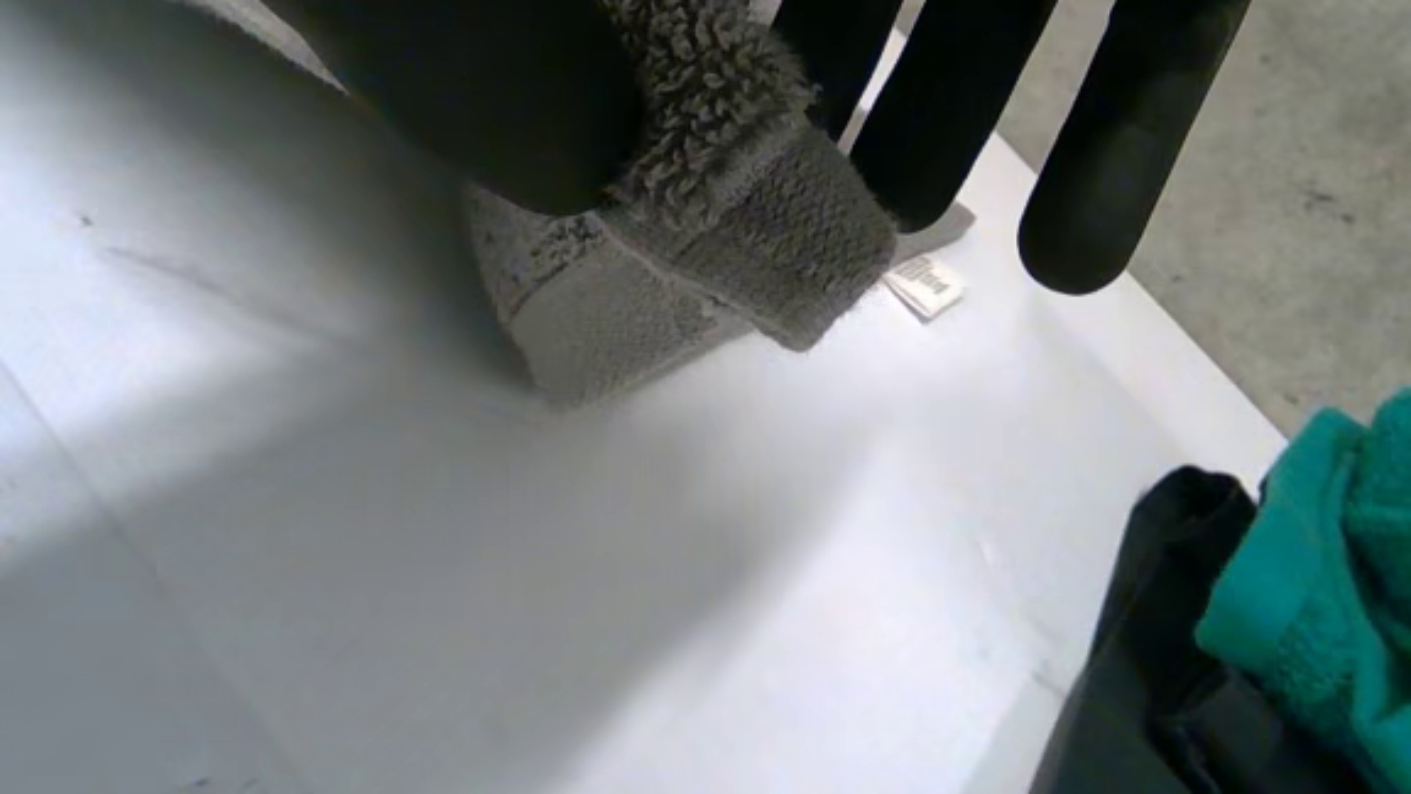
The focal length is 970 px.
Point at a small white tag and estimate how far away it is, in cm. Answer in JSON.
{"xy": [929, 290], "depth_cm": 36.3}
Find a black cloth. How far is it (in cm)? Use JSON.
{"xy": [1152, 711], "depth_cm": 24.5}
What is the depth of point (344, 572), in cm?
15.0
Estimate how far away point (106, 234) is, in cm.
16.2
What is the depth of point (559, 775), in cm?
15.0
